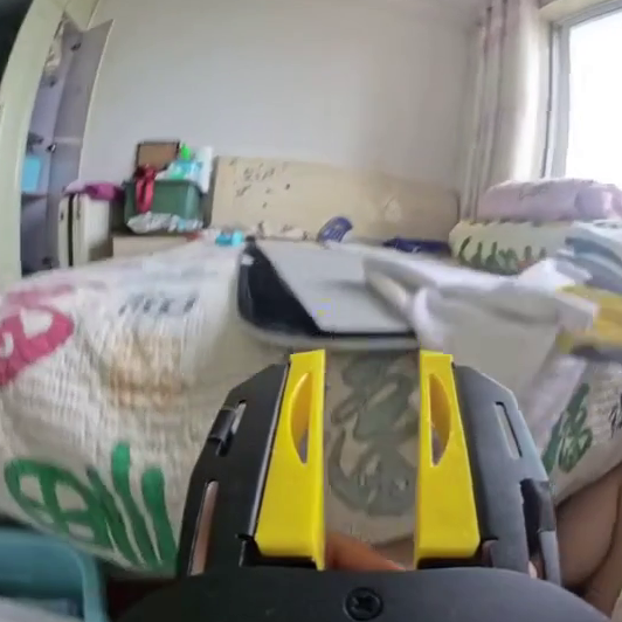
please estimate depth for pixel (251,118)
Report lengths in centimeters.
315.4 cm.
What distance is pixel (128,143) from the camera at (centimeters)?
299.1 cm.
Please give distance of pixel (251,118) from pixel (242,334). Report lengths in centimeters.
352.0 cm.
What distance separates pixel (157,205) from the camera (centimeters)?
282.7 cm.
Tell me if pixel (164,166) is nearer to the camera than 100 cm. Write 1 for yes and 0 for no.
0
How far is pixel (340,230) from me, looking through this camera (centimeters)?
335.0 cm.
